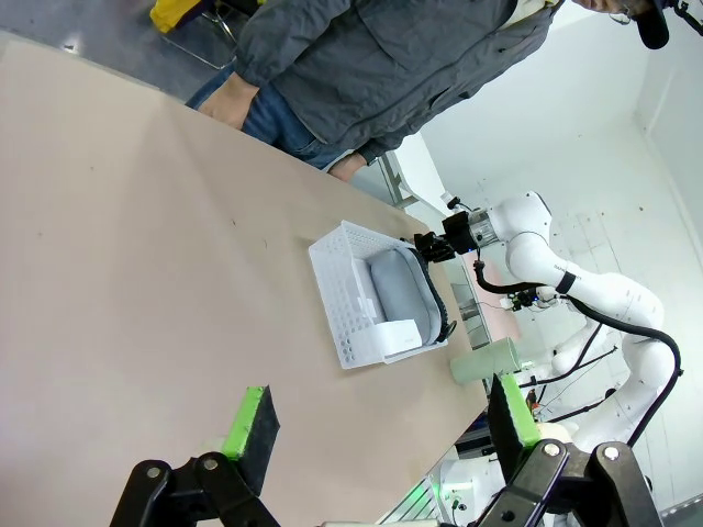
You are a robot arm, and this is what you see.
What is the distance between the camera and the point at (266, 382)? Tell me briefly. 42.7 centimeters from the camera.
State how much farther from the camera the point at (116, 403) is than the point at (79, 504). Tell me briefly. About 6.7 centimeters further away.
Is the point at (99, 110) or the point at (405, 156) the nearer one? Answer in a sentence. Pretty sure it's the point at (99, 110).
So how far away from us is the point at (662, 488) in this picture? Tell me briefly. 209.6 centimeters from the camera.
